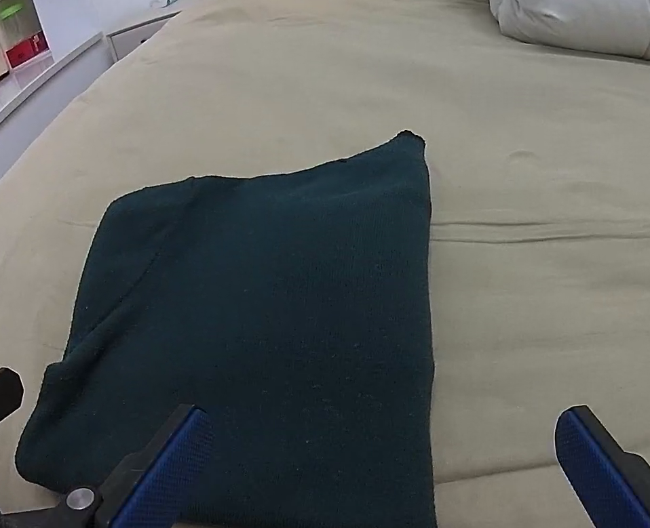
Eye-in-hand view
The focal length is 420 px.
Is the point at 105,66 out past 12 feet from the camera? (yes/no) No
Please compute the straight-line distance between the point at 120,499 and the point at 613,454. 0.3 feet
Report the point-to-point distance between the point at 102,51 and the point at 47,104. 1.4 feet
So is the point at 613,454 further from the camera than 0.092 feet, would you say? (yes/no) Yes
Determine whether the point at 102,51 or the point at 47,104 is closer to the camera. The point at 47,104
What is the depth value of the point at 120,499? 0.2 feet
